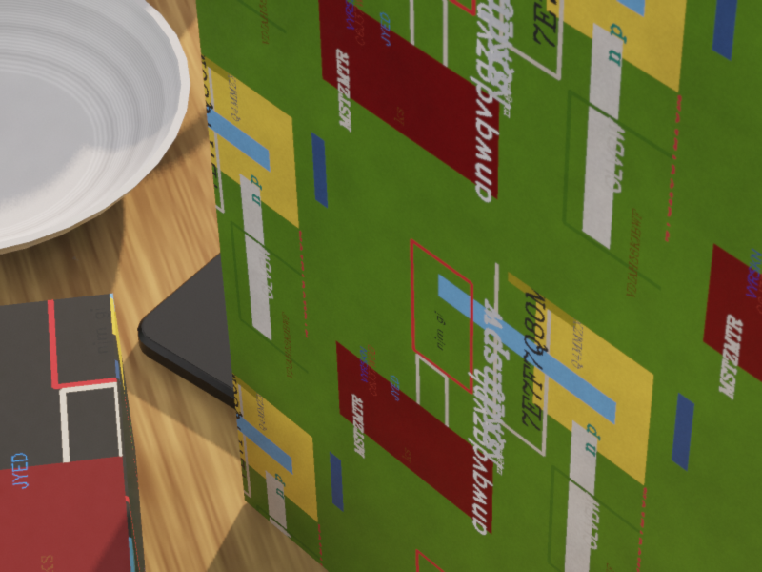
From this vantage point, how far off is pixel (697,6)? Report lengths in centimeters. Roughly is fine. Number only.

45

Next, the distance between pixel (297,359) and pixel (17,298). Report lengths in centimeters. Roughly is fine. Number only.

17

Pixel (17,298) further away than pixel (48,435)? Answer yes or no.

Yes.

